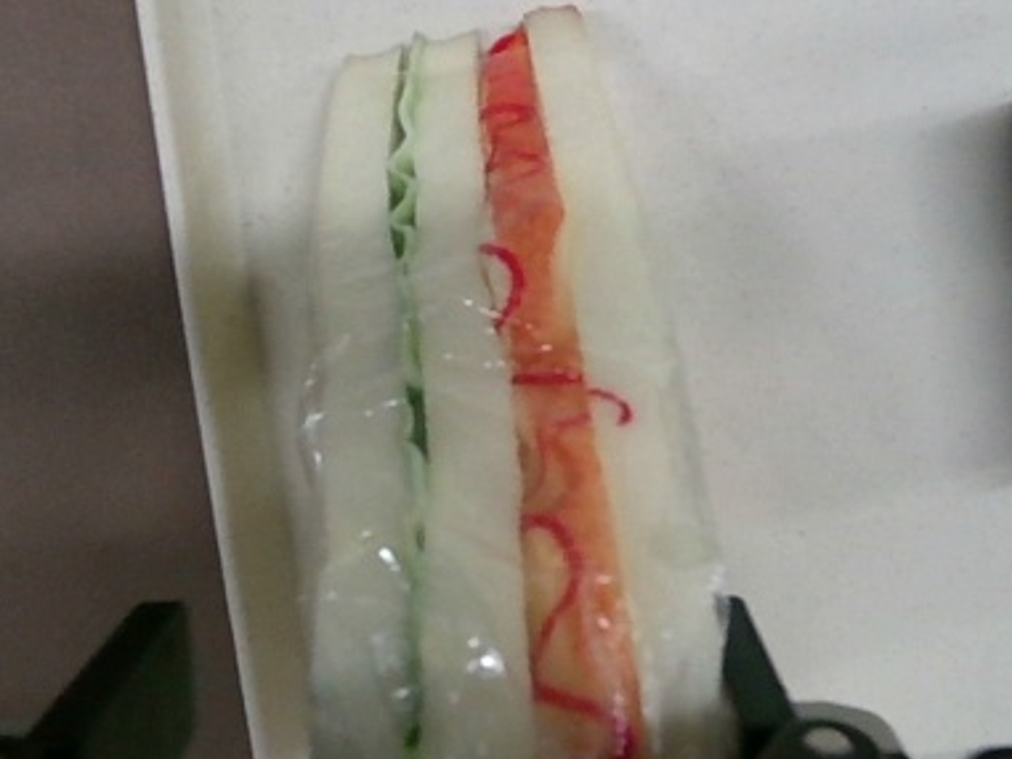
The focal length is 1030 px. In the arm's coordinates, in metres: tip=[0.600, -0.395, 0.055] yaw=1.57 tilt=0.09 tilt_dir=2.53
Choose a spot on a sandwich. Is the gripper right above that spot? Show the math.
Sandwich: pixel (498, 545)
Where the gripper would land: (504, 619)
Gap right in the image ≈ 0.000 m
Gap up in the image ≈ 0.025 m
Image right, in the arm's axes = (cos(yaw), sin(yaw)) = (cos(1.57), sin(1.57)) = (0.001, 1.000)
Image up, in the arm's axes = (-sin(yaw), cos(yaw)) = (-1.000, 0.001)
Move = gap right × image right + gap up × image up = 0.000 × (0.001, 1.000) + 0.025 × (-1.000, 0.001) = (-0.025, 0.000) m
Goal = tip + move = (0.600, -0.395) + (-0.025, 0.000) = (0.575, -0.395) m
Length of the move = √((-0.025)² + 0.000²) = 0.025 m
Lined up (within 0.02 m)? 0.025 ≥ 0.02, so no
